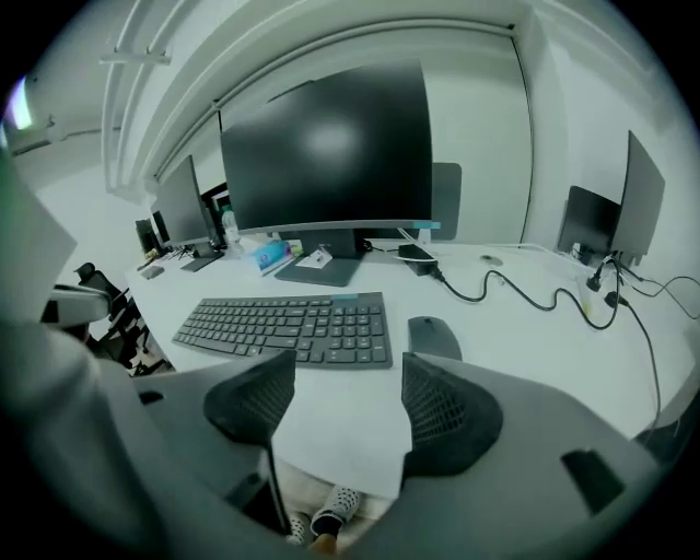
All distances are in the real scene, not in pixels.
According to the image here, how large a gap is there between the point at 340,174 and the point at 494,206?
528 mm

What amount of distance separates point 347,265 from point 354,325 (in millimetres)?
213

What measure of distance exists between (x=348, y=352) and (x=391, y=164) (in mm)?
309

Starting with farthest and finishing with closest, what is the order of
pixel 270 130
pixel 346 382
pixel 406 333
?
pixel 270 130
pixel 406 333
pixel 346 382

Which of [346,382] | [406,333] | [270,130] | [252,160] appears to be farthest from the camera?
[252,160]

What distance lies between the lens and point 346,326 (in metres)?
0.236

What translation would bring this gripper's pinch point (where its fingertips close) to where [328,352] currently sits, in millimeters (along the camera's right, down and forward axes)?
(-21, 48, 95)

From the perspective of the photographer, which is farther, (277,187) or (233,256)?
(233,256)

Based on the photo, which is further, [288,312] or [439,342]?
[288,312]

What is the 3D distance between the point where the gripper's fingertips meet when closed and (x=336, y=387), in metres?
0.107

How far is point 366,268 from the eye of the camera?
41.7 cm

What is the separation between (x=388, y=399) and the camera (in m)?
0.156

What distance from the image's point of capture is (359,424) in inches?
5.34

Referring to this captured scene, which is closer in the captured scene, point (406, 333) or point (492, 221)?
point (406, 333)

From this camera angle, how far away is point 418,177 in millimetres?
252

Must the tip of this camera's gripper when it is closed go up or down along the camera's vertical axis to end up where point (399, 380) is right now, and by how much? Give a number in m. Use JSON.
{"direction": "down", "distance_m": 0.073}

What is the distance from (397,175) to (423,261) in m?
0.194

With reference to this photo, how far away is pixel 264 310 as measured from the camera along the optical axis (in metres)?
0.276

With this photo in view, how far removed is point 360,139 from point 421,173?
0.413 feet

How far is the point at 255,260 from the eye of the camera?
42.1 cm

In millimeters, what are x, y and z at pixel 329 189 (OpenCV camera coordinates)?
(-42, -173, 314)

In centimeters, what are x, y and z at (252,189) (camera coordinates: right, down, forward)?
(-26.0, -22.5, 37.2)

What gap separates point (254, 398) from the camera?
0.051 meters

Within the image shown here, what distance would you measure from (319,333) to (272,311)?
0.343ft

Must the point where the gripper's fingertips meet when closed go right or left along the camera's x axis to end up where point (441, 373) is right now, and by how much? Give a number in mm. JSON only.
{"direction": "right", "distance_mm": 45}

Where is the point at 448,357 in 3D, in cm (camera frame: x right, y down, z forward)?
(11.8, 9.9, 16.9)

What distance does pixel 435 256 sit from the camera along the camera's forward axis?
43.8cm
